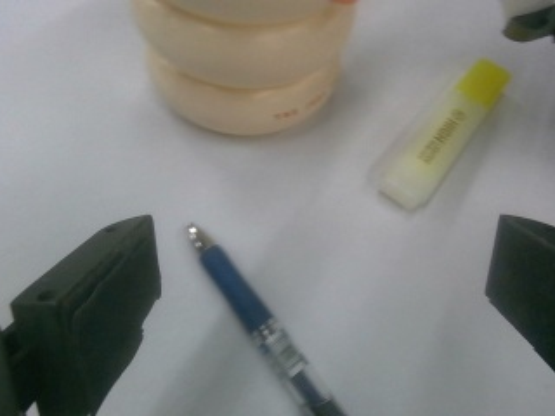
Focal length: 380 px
Let me know the depth of the spot at (278, 231). A rough figure will do.

18 cm

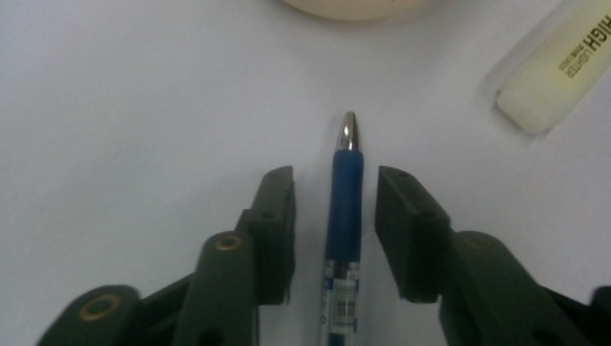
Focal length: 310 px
Let me know the depth of the spot at (74, 257). A rough figure will do.

11 cm

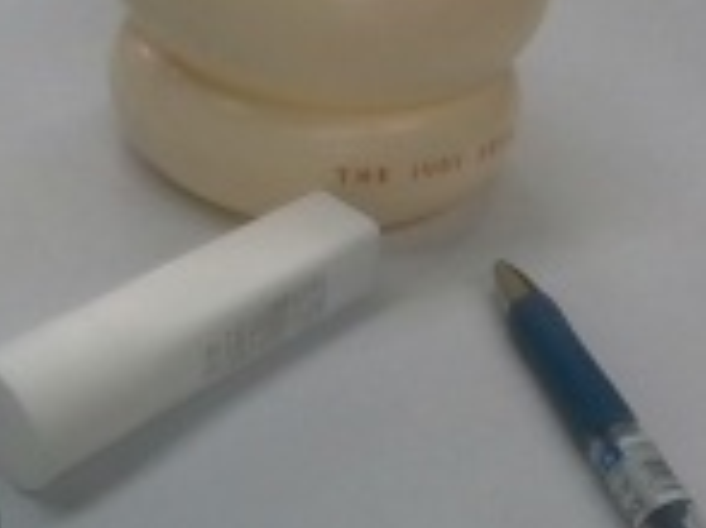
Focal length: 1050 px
Let me know the depth of the spot at (271, 520). A rough figure will do.

18 cm

